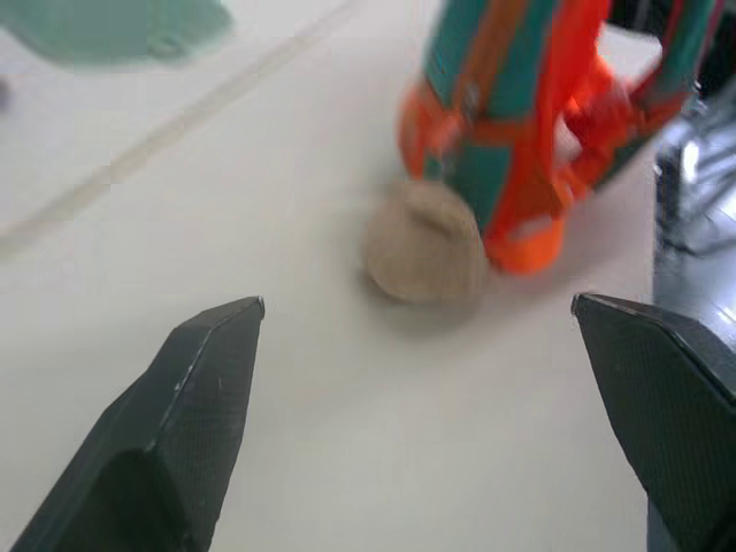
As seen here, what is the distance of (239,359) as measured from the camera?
0.08 metres

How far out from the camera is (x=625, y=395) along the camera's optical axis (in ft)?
0.27

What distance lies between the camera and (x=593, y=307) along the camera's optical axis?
9.6cm

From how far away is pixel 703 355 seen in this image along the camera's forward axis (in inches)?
2.65

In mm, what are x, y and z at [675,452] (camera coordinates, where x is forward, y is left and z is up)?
(69, -47, -27)

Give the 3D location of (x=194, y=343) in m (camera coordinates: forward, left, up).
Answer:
(0.070, 0.027, -0.010)

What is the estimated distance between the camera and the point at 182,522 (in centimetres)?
6.0

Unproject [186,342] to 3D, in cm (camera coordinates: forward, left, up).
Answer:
(7.2, 2.9, -1.0)

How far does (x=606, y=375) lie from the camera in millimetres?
89

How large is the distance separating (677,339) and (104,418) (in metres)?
0.09

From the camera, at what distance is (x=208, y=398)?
0.07 m

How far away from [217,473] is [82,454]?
0.02 metres

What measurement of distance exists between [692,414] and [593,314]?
3.3 centimetres

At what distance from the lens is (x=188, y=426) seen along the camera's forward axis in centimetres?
6.3

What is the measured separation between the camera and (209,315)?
0.09 m
